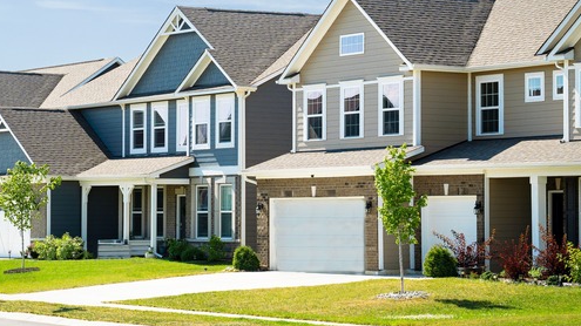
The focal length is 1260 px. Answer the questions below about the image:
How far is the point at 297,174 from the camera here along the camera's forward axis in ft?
134

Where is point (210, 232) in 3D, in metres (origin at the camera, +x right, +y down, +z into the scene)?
(-3.00, 2.63, 47.30)

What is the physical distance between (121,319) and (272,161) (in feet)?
50.7

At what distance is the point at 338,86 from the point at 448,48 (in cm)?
398

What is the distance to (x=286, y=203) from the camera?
41.9 meters

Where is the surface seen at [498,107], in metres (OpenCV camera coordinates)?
(6.53, -1.76, 39.80)

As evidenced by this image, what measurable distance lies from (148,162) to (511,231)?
58.4ft

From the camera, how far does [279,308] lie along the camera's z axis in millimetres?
30570

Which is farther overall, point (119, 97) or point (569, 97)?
point (119, 97)

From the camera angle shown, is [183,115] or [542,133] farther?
[183,115]

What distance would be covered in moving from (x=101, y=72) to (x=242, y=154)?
17.4 meters

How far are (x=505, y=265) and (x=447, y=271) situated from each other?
2.42m

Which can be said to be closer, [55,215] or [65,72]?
[55,215]

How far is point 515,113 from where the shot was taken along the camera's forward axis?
129 ft

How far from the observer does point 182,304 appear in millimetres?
31957

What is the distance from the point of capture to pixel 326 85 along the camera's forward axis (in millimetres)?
42505

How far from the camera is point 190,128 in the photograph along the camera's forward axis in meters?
49.2

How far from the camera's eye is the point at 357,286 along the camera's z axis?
1345 inches

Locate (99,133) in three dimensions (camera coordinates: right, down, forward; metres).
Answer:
(-8.46, -1.32, 55.34)

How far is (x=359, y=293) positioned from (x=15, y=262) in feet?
64.9

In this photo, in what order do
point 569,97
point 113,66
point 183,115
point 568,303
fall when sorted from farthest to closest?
1. point 113,66
2. point 183,115
3. point 569,97
4. point 568,303

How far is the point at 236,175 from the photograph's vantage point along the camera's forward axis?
46260 mm

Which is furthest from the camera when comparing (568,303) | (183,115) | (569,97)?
(183,115)
